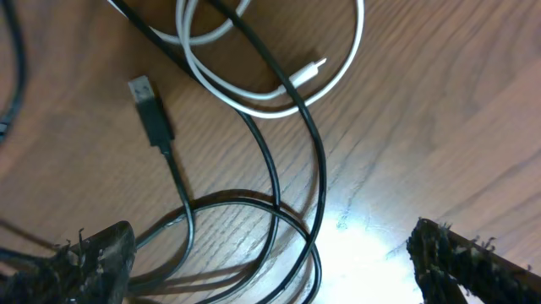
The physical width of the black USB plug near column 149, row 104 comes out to 15 millimeters.
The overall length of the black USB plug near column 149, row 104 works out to 43 millimeters.
